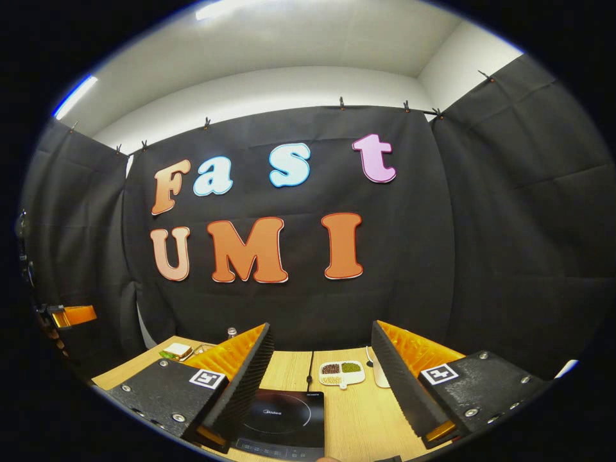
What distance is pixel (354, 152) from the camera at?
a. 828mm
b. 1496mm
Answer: a. 828mm
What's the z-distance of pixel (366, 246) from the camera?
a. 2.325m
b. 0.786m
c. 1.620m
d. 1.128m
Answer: b. 0.786m
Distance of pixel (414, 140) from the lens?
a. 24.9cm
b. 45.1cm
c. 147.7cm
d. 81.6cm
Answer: d. 81.6cm
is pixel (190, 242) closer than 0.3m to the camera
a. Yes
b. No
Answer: b. No
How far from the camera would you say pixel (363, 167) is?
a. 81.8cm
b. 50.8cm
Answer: a. 81.8cm
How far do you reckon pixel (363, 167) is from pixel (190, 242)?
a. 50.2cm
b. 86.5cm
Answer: b. 86.5cm
